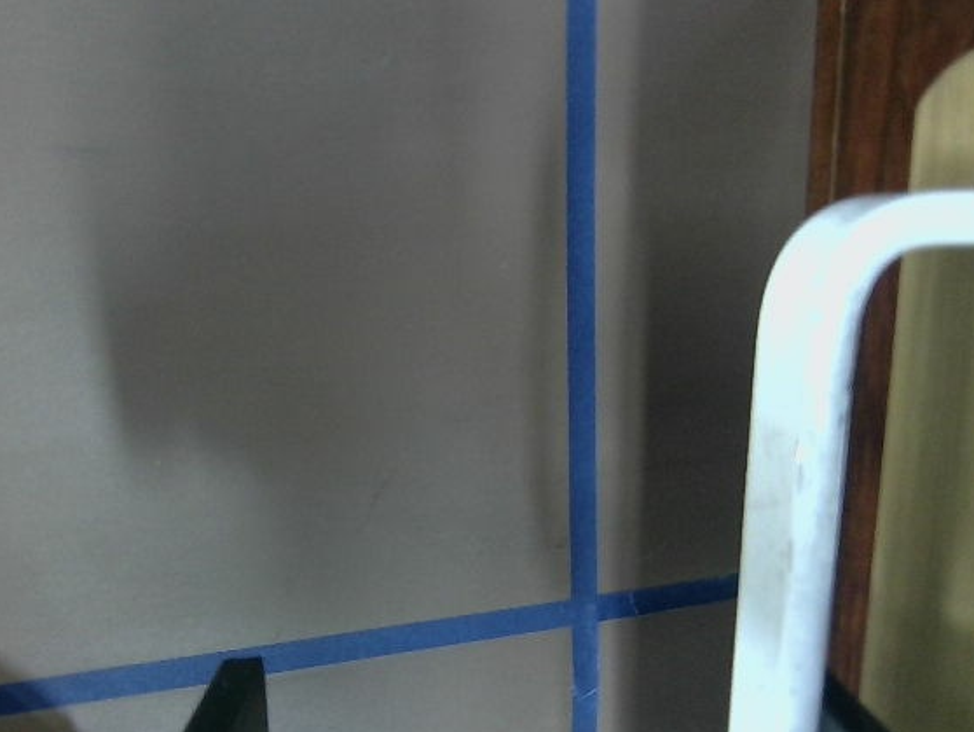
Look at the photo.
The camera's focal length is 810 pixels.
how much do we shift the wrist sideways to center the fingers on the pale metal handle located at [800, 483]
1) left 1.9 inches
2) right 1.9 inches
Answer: 2
